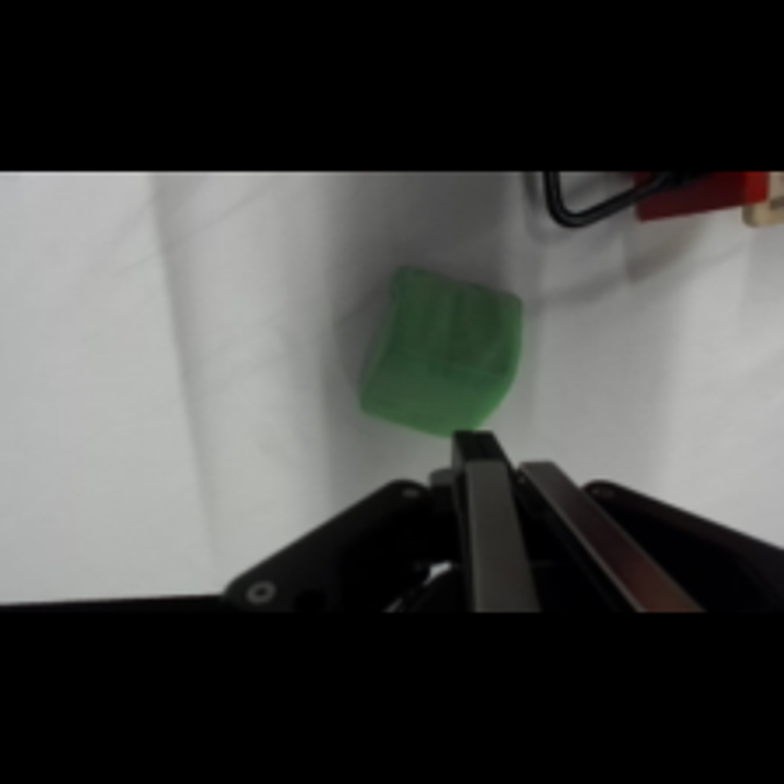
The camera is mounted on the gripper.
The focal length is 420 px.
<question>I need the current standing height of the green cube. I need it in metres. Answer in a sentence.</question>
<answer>It stands 0.039 meters high.</answer>
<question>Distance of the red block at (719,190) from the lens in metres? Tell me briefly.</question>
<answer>Somewhere near 0.192 meters.</answer>
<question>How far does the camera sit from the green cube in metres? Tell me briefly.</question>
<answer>Estimated at 0.246 meters.</answer>
